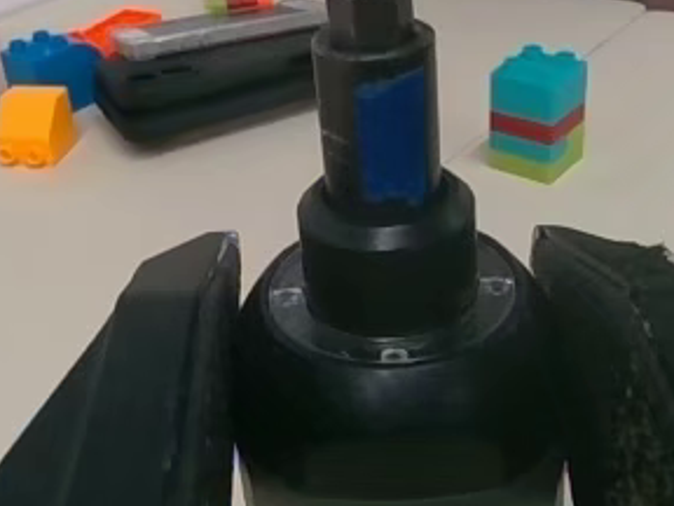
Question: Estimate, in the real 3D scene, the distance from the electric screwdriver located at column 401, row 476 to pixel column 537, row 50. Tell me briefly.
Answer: Just about 14in.

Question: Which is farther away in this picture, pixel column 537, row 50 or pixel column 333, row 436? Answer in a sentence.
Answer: Pixel column 537, row 50 sits farther back.

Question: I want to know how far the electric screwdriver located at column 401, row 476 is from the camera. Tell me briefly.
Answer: Depth: 3in.

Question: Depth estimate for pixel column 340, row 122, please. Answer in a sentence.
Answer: I'd estimate 3in.

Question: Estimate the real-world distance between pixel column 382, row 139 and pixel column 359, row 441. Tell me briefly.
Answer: About 1in, straight-line.

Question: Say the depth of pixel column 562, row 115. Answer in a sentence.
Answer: It's 16in away.

